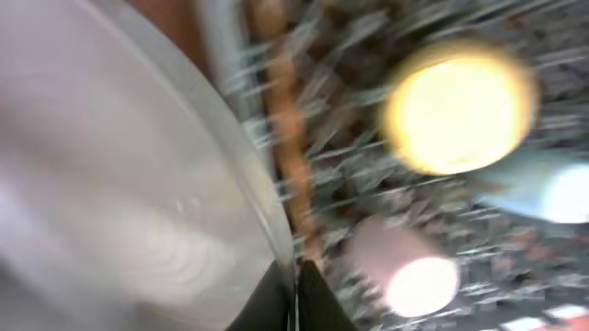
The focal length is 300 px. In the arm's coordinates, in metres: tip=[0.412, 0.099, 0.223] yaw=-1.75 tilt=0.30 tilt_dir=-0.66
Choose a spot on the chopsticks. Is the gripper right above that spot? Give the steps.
Chopsticks: at (286, 157)
Going straight down, the gripper lands at: (262, 164)
Gap right in the picture ~ 0.025 m
Gap up in the picture ~ 0.008 m
Picture right, in the arm's axes = (cos(yaw), sin(yaw)) = (cos(-1.75), sin(-1.75)) = (-0.178, -0.984)
Picture up, in the arm's axes = (-sin(yaw), cos(yaw)) = (0.984, -0.178)
Move = gap right * picture right + gap up * picture up = 0.025 * (-0.178, -0.984) + 0.008 * (0.984, -0.178) = (0.003, -0.026) m
New position = tip + move = (0.412, 0.099) + (0.003, -0.026) = (0.415, 0.073) m
Distance to move = sqrt(0.003**2 + (-0.026)**2) = 0.026 m
Lined up (within 0.02 m)? 0.026 >= 0.02, so no
